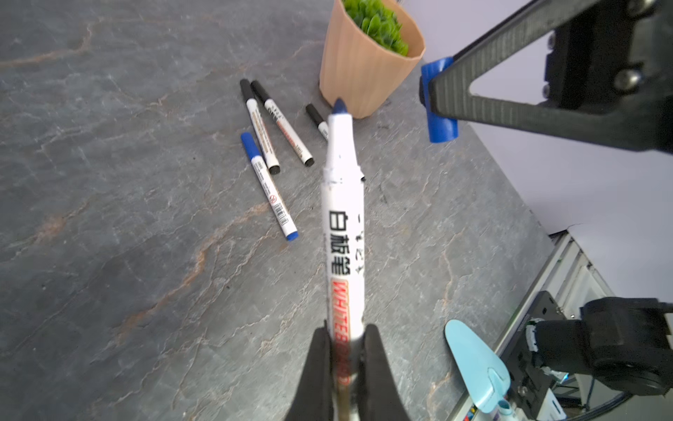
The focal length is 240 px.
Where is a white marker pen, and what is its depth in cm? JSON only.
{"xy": [300, 148], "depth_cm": 31.3}
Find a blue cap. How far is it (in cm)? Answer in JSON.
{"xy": [249, 142], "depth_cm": 28.7}
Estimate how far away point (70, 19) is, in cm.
26.9
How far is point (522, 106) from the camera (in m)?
0.096
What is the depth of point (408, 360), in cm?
27.3
